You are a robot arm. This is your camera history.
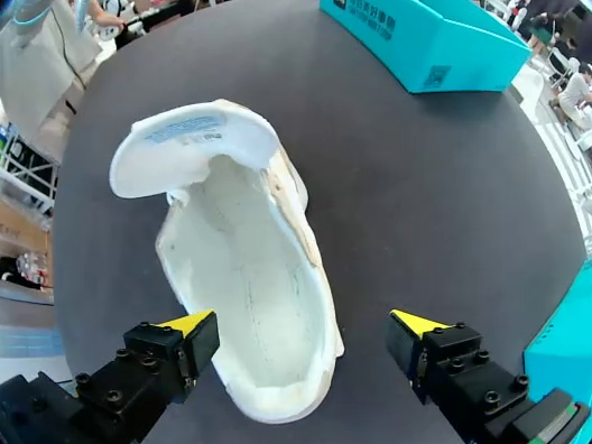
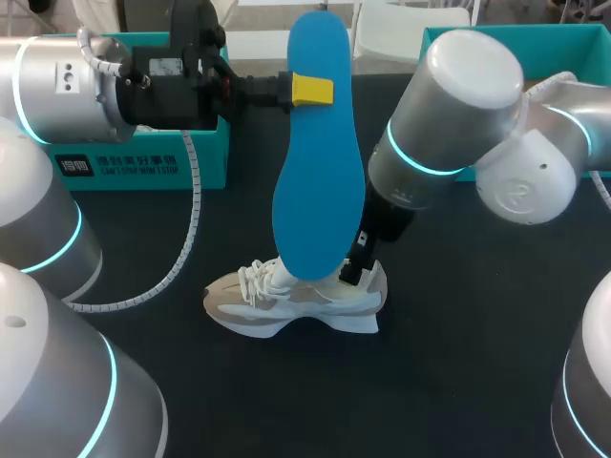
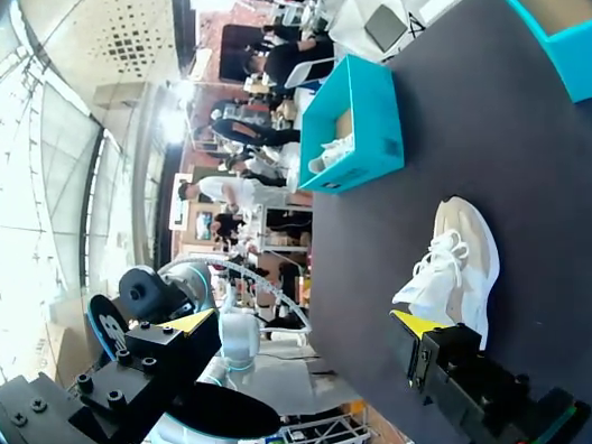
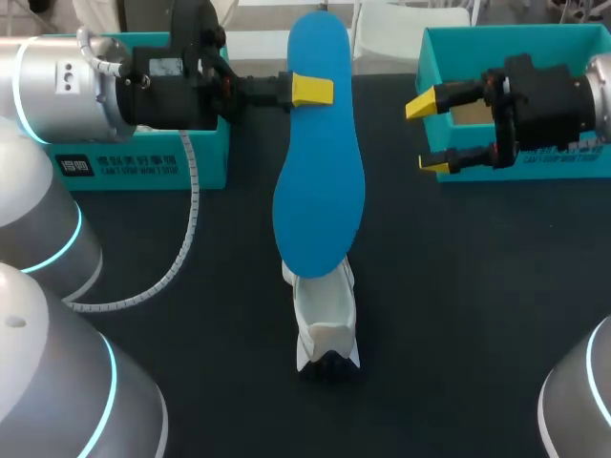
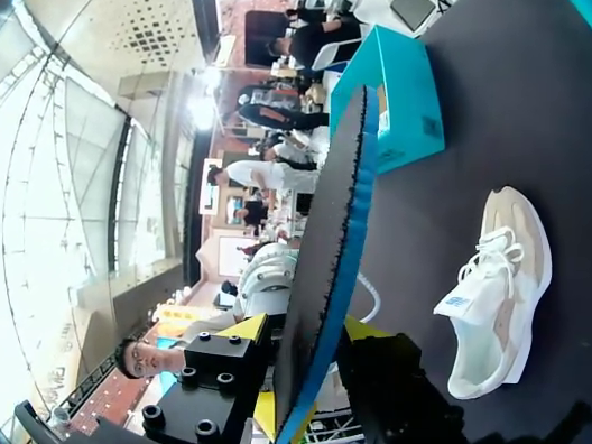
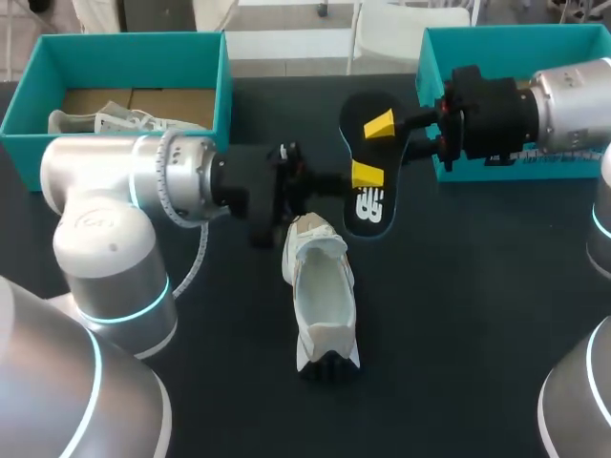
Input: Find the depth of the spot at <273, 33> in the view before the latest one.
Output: 411.7 cm.
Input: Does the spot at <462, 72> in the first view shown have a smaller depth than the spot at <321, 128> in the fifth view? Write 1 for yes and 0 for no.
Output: 1
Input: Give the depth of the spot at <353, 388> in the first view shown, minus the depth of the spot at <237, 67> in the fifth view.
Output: -490.9 cm.
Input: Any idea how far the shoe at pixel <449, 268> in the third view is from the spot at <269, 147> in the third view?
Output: 310.0 cm.
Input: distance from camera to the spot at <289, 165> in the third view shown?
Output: 296.2 cm.
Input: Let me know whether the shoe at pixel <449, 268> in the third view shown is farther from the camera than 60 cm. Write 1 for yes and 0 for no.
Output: 0
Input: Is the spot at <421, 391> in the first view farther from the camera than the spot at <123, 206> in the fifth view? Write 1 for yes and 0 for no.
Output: 0
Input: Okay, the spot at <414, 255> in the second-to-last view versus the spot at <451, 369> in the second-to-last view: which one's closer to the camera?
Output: The spot at <451, 369> in the second-to-last view.
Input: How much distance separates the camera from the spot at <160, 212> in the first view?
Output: 24.4 cm.
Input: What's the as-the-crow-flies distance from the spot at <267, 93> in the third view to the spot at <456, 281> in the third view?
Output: 546.9 cm.
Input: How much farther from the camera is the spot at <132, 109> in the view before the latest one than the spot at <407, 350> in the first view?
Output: 429.3 cm.
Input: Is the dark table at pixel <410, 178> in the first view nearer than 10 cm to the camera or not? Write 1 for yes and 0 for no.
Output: 0
